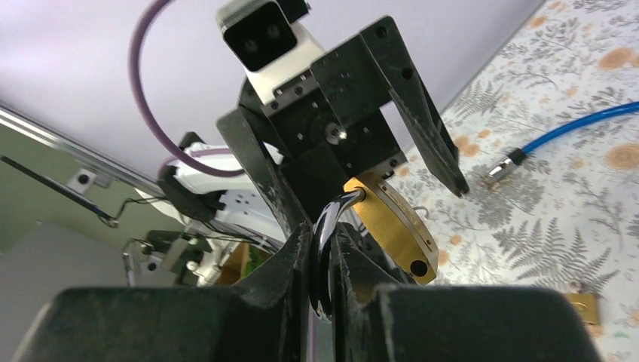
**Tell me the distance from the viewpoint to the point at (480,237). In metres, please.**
Around 0.516 m.

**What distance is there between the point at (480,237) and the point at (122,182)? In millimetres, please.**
Looks like 805 mm.

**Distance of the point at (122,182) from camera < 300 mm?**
No.

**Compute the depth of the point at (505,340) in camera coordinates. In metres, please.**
Approximately 0.031 m.

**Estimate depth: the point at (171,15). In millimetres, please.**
The point at (171,15) sits about 654 mm away.

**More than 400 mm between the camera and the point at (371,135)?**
No.

